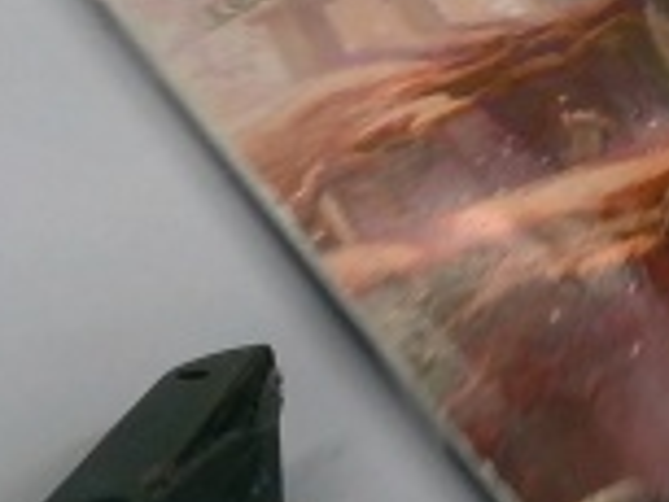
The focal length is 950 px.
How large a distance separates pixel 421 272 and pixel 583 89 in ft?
0.129

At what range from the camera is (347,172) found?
0.126 metres

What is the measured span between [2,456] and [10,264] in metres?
0.025

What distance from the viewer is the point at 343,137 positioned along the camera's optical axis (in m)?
0.128

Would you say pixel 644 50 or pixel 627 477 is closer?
pixel 627 477

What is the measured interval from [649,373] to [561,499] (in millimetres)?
20

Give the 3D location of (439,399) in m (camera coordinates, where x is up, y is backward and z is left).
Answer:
(-0.017, -0.109, -0.012)

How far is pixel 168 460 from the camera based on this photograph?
0.074 metres

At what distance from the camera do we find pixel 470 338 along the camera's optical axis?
113 mm

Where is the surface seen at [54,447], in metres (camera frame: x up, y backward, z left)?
(-0.022, -0.110, 0.031)

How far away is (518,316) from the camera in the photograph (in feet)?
0.375

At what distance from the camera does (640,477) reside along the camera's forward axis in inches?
4.05

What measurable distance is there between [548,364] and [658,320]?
0.016 meters

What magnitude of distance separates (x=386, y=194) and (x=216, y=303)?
1.00 inches

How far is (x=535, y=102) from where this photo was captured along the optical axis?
0.437 feet

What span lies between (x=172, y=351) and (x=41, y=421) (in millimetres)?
16

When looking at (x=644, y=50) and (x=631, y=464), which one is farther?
(x=644, y=50)

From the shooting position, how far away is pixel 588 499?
0.102 metres

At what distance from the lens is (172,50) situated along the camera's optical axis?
13.6cm

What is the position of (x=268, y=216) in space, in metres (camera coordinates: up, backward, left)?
(0.004, -0.129, 0.008)
